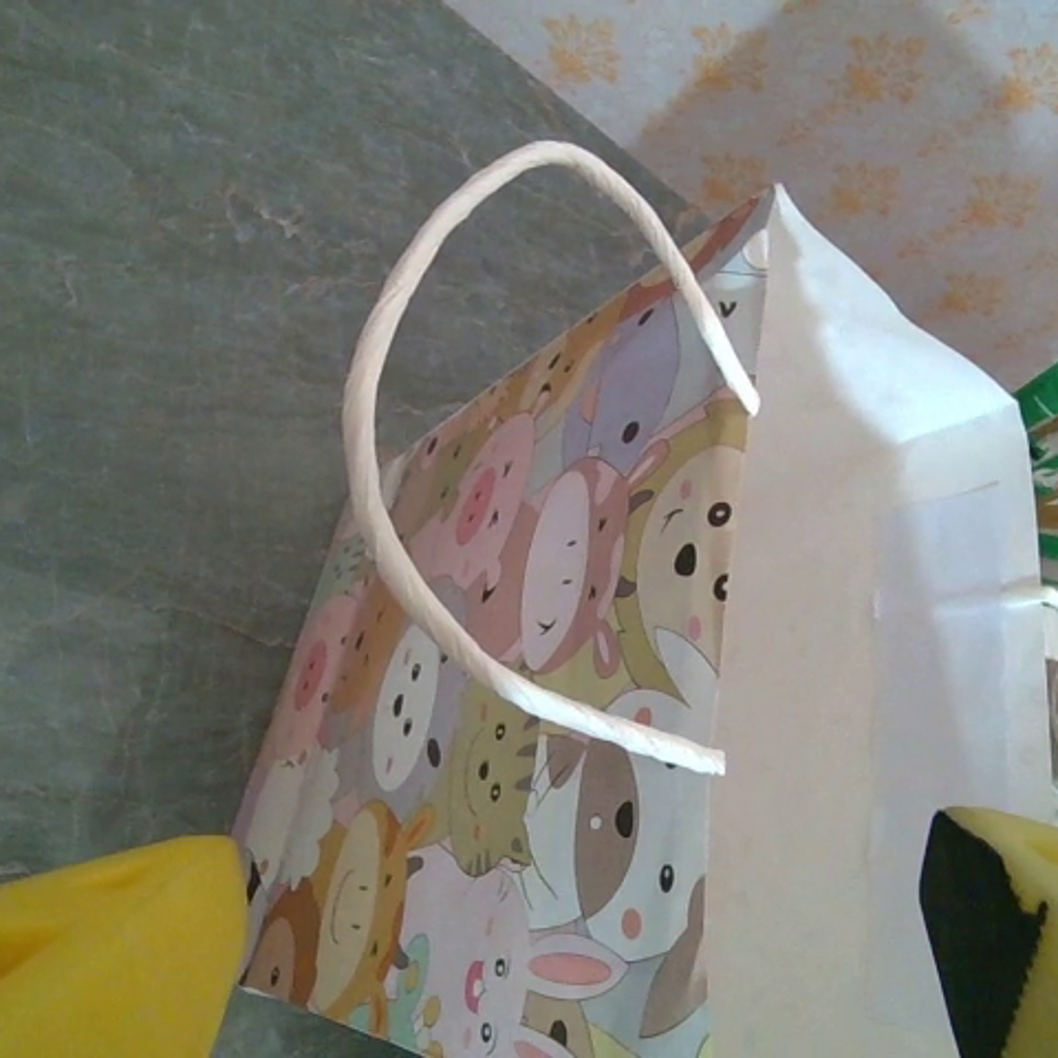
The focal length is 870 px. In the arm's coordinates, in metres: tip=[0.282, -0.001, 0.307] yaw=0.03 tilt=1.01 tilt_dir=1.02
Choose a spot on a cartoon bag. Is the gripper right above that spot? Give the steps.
Cartoon bag: at (607, 552)
Going straight down, the gripper lands at: (51, 838)
Offset right in the picture ≈ 0.063 m
Offset up in the picture ≈ 0.062 m
Picture right, in the arm's axes = (cos(yaw), sin(yaw)) = (cos(0.03), sin(0.03)) = (1.000, 0.030)
Picture up, in the arm's axes = (-sin(yaw), cos(yaw)) = (-0.030, 1.000)
Move = offset right * picture right + offset up * picture up = 0.063 * (1.000, 0.030) + 0.062 * (-0.030, 1.000) = (0.061, 0.064) m
Goal = tip + move = (0.282, -0.001) + (0.061, 0.064) = (0.343, 0.063) m
Length of the move = sqrt(0.061^2 + 0.064^2) = 0.088 m
Lined up (within 0.02 m)? 0.088 >= 0.02, so no
